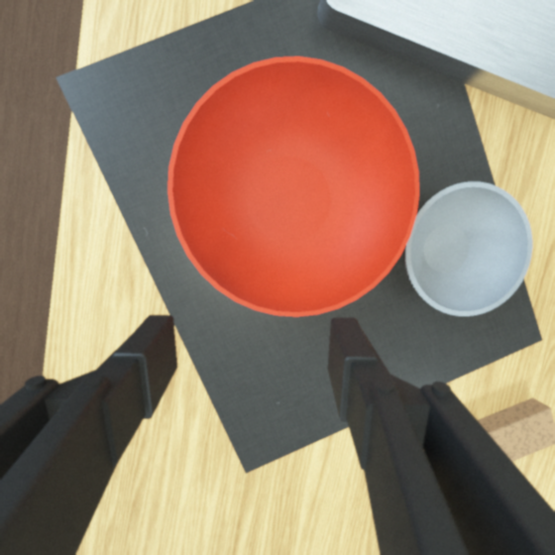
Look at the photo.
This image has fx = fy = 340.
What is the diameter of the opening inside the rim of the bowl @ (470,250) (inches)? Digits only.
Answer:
3.7
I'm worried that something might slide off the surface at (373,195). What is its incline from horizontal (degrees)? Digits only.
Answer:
40
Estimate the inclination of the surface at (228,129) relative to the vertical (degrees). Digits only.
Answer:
46
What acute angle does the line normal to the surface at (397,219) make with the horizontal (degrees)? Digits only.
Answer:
23
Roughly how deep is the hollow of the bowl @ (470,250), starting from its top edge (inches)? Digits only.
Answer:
1.2
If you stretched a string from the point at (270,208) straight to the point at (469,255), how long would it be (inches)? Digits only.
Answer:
6.9
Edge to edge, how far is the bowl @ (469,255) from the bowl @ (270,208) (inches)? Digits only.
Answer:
0.4
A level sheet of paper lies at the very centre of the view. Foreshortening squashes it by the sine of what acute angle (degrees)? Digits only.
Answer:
81
